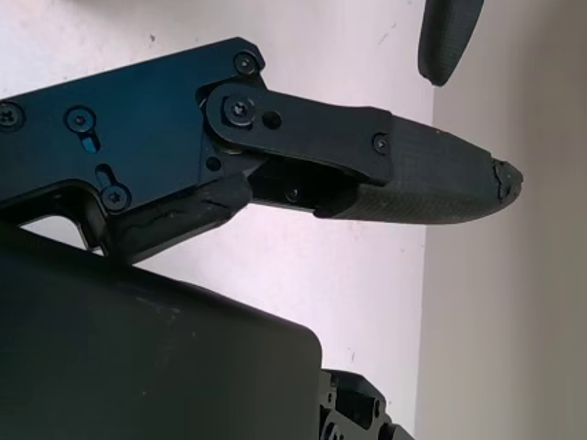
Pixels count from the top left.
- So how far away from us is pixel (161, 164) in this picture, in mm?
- 83 millimeters
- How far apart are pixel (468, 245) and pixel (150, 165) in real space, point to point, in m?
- 0.834 meters
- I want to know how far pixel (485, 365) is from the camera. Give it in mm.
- 785 millimeters
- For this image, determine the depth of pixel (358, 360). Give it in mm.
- 456 millimeters
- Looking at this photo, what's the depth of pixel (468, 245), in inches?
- 33.9 inches
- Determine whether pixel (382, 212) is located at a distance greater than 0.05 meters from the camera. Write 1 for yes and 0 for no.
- 1
